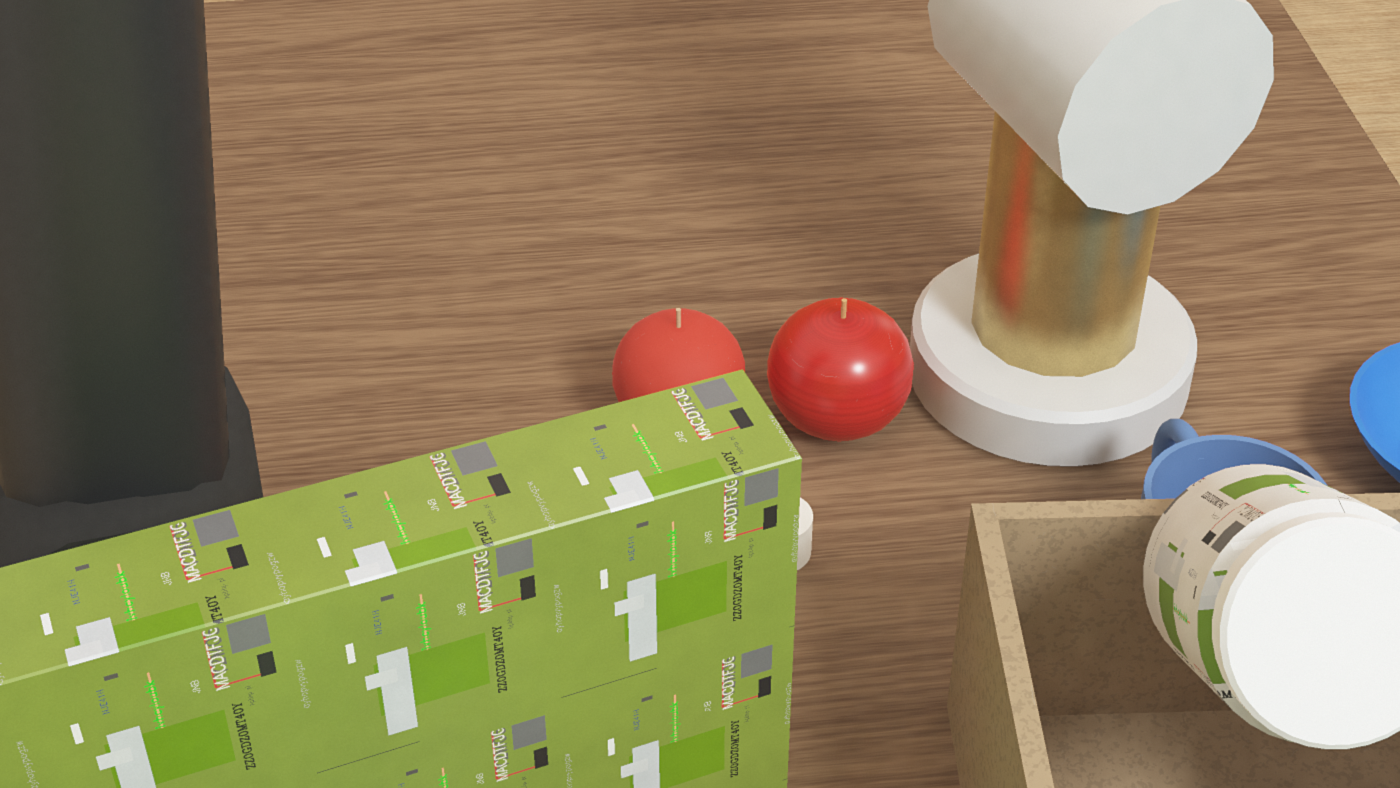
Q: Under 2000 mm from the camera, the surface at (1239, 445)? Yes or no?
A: Yes
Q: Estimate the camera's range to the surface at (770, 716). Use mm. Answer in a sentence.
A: It's 782 mm away.
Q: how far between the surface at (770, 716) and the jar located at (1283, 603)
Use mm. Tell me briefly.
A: About 202 mm apart.
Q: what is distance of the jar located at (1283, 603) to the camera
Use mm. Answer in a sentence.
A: I'd estimate 680 mm.
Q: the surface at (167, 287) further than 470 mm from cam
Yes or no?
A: Yes
